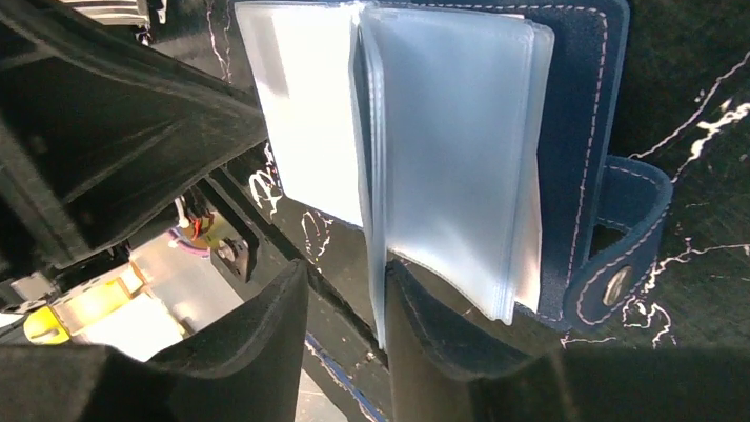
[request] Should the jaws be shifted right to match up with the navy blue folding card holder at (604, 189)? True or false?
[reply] True
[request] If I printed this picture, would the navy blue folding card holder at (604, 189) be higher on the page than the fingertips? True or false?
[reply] True
